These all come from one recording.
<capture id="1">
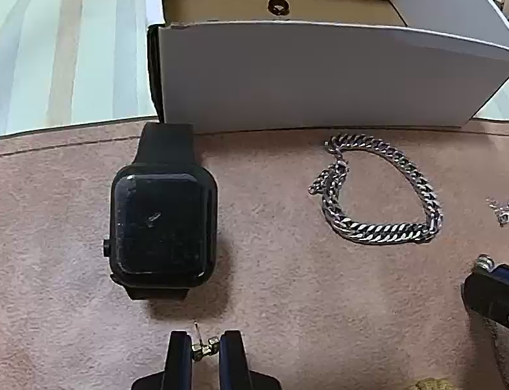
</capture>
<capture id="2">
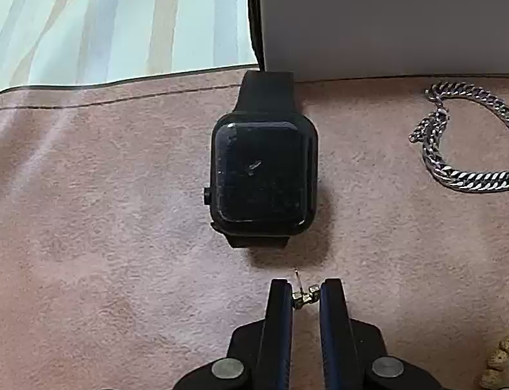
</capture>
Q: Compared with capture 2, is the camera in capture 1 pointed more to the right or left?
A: right
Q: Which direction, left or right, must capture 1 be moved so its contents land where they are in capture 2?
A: right
